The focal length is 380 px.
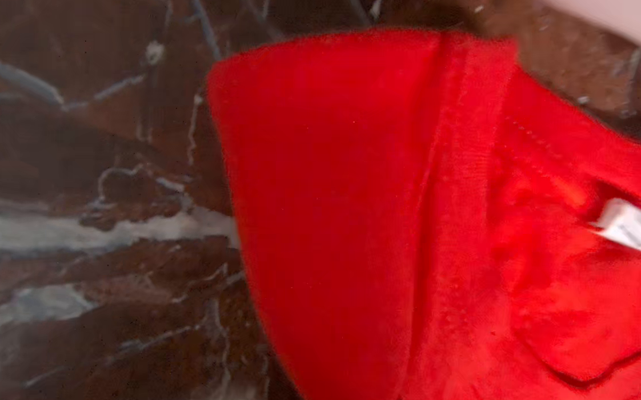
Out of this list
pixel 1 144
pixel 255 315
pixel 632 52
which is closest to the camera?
pixel 1 144

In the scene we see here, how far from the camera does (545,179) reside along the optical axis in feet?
0.377

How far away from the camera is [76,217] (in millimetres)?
95

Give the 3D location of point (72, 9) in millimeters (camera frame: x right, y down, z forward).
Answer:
(-52, -38, 88)

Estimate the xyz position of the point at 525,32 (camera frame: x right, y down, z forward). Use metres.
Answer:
(0.072, -0.054, 0.125)

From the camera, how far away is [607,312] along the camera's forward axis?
0.415 feet

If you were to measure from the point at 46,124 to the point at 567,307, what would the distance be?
154mm

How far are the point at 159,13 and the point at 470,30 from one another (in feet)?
0.294

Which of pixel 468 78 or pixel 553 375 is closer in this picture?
pixel 468 78

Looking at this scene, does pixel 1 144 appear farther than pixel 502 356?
No

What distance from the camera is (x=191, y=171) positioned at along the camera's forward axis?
10.0cm

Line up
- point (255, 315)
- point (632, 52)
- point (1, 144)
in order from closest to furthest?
1. point (1, 144)
2. point (255, 315)
3. point (632, 52)

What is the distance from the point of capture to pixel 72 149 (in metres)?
0.092

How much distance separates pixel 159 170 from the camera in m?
0.098

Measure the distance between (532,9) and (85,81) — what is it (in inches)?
5.30

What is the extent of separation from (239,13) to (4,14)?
4.6cm

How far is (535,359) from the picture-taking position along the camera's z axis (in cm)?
12.0

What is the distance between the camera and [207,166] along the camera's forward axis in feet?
0.332

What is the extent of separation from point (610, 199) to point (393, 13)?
9.3 centimetres

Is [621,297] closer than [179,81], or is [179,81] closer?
[179,81]

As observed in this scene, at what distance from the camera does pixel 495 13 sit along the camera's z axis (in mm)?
120

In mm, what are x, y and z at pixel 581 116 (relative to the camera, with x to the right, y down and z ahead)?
(86, -26, 116)

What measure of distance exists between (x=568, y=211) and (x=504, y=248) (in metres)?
0.026
